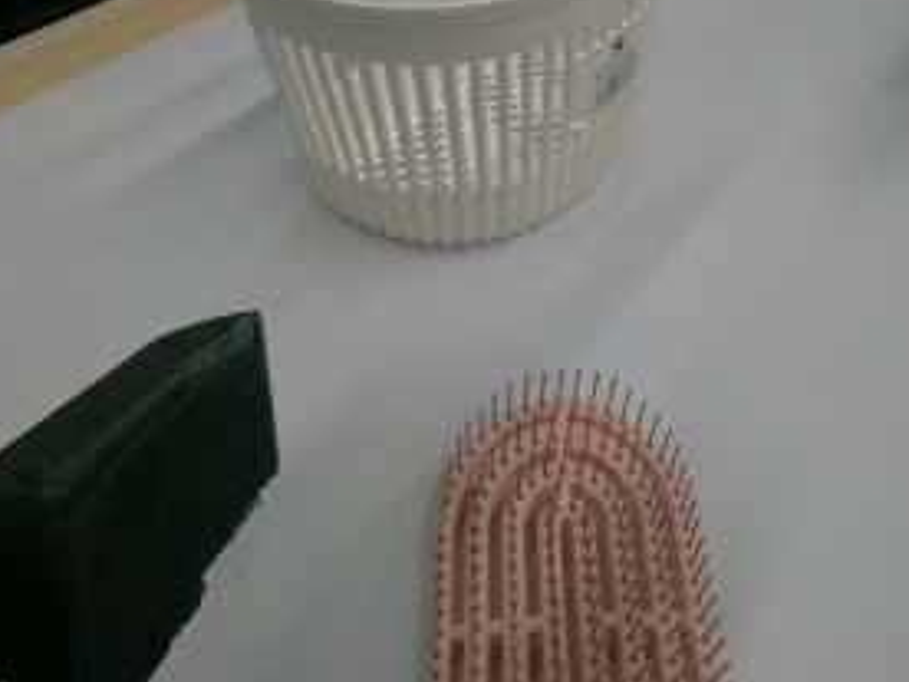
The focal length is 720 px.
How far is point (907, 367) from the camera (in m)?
0.248
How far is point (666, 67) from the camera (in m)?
0.365
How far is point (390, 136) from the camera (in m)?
0.230
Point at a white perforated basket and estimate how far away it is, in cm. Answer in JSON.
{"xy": [452, 8], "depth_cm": 19.2}
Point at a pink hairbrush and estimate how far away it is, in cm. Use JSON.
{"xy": [574, 597], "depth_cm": 18.3}
